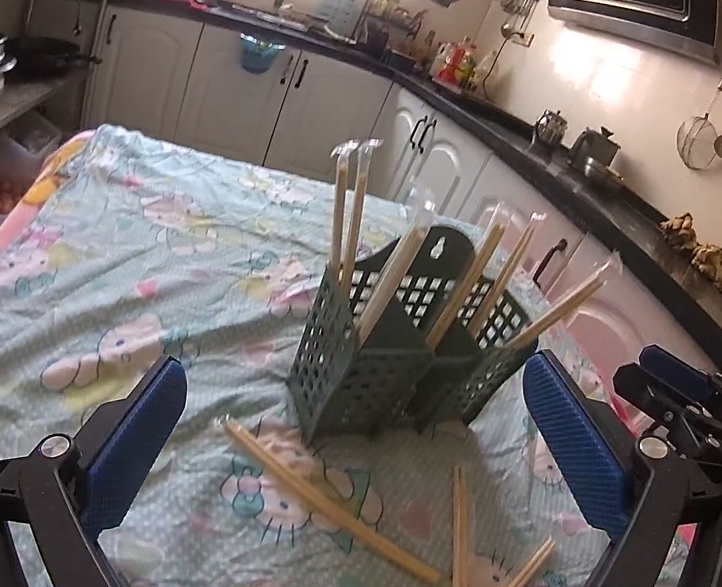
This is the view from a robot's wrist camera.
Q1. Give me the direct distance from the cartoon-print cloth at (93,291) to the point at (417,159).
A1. 120.2 centimetres

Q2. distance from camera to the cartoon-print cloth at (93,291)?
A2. 31.4 centimetres

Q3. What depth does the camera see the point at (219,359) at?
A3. 32.8 centimetres

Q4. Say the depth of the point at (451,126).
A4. 116.2 centimetres

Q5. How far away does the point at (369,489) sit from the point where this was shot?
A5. 28.3 centimetres

